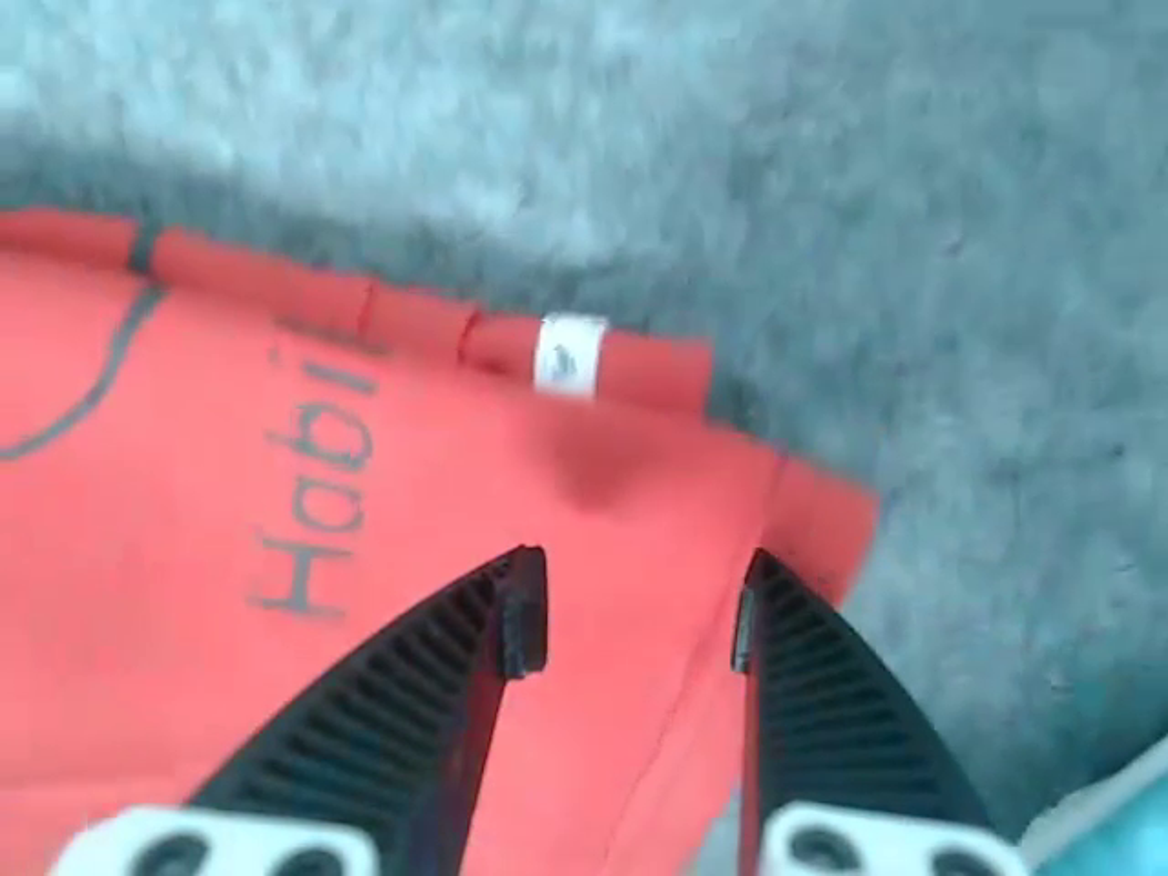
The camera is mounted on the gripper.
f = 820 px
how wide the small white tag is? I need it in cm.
1.0
